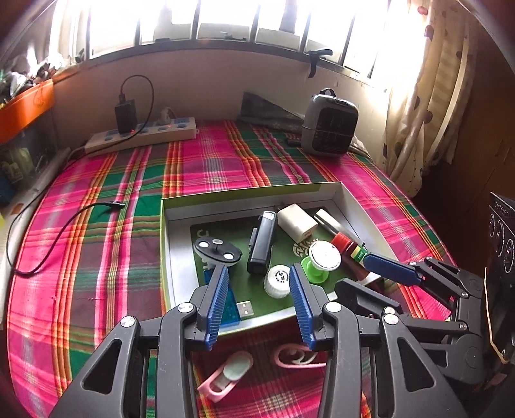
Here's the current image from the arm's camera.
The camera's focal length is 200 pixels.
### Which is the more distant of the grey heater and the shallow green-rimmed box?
The grey heater is the farther one.

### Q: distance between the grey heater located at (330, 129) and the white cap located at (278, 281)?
Estimated: 32.2 centimeters.

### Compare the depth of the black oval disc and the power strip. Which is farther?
The power strip is further away.

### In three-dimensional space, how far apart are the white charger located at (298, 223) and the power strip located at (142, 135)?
roughly 34.3 centimeters

